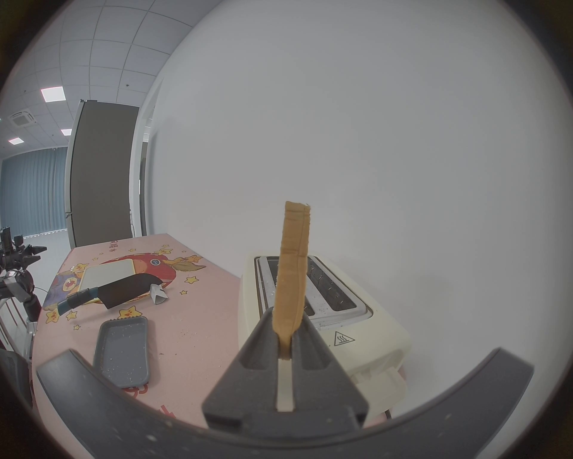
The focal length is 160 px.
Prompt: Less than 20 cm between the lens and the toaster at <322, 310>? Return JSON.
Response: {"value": true}

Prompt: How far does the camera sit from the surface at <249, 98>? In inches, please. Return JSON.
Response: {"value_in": 14.2}

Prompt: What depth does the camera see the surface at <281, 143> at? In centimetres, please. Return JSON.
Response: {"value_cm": 32.7}

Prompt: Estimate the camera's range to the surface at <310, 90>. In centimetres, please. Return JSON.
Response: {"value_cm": 27.0}

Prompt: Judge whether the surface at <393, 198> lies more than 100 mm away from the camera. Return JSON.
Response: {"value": true}

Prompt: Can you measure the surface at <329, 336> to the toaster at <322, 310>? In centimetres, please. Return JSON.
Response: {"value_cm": 2.9}

